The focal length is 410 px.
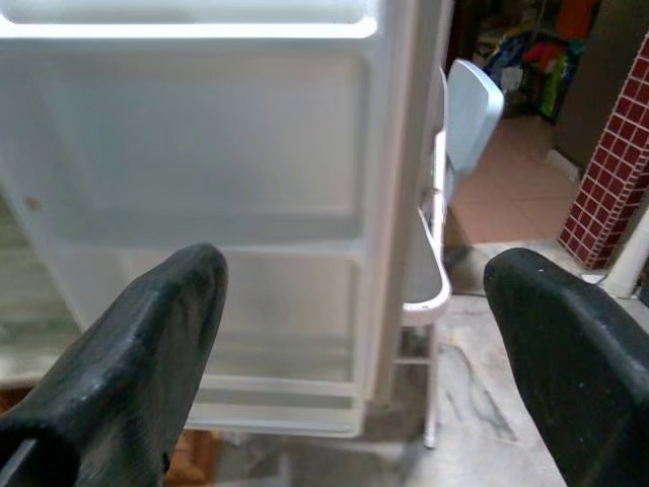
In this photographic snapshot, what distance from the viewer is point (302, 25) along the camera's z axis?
284 mm

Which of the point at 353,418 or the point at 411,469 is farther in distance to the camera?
the point at 411,469

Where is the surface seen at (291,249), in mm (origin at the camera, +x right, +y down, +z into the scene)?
(-34, 10, 408)

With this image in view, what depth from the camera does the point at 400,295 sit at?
434 millimetres

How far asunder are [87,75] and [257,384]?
0.41 m

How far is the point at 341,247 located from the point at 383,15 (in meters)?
0.21

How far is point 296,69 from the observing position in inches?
11.84

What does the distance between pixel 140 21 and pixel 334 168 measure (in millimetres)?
201

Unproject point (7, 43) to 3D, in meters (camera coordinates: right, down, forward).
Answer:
(-0.229, -0.141, 0.294)

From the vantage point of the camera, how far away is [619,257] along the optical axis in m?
1.21

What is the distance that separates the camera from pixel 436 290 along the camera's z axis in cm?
70.6

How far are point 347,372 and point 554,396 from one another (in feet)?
1.58

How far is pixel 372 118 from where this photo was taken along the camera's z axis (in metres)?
0.33

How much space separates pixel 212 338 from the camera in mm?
96

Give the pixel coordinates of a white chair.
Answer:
(472, 100)

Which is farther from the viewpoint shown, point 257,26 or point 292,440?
point 292,440

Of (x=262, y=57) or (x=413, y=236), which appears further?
(x=413, y=236)

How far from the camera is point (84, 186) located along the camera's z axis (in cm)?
37.3
